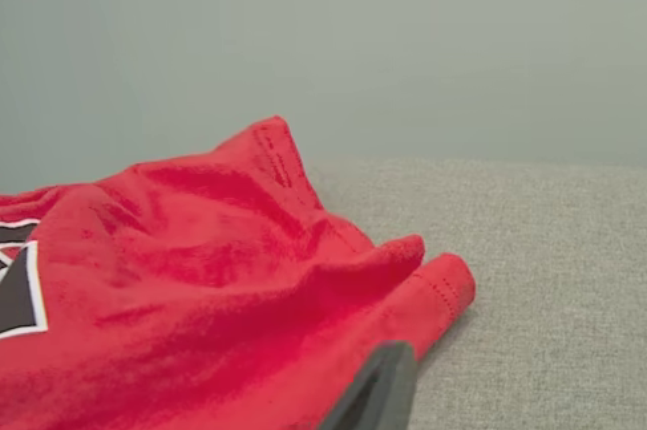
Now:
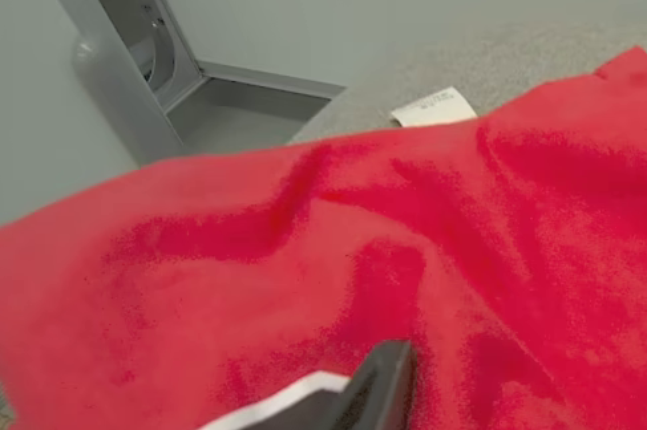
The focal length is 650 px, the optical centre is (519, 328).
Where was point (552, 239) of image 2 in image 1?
[166, 190]
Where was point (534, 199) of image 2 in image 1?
[159, 177]
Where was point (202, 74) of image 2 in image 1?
out of view
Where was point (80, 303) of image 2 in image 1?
out of view
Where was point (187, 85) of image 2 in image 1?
out of view
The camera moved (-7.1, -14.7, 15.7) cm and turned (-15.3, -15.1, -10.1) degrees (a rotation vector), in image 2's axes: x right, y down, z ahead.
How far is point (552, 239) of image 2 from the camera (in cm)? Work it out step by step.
Match in image 1: (166, 190)
Lens distortion: small
With the camera's turn undone = (166, 190) rotated by (15.3, 15.1, 10.1) degrees = (383, -31)
Shift in y = -31 - 239 = -270 px
Pixels from centre = -31 - 328 = -359 px
Depth = (focal length * move down - pixels from centre * move ahead) / shift = (650 * (-14.7) - (-359) * 15.7) / (-270) = (-9555 - (-5636.3)) / (-270) = -3918.7 / (-270) = 14.5 cm
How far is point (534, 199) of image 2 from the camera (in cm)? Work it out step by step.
Match in image 1: (159, 177)
Lens distortion: small
With the camera's turn undone = (159, 177) rotated by (15.3, 15.1, 10.1) degrees = (378, -46)
Shift in y = -46 - 199 = -245 px
Pixels from centre = -46 - 328 = -374 px
Depth = (focal length * move down - pixels from centre * move ahead) / shift = (650 * (-14.7) - (-374) * 15.7) / (-245) = (-9555 - (-5871.8)) / (-245) = -3683.2 / (-245) = 15.0 cm
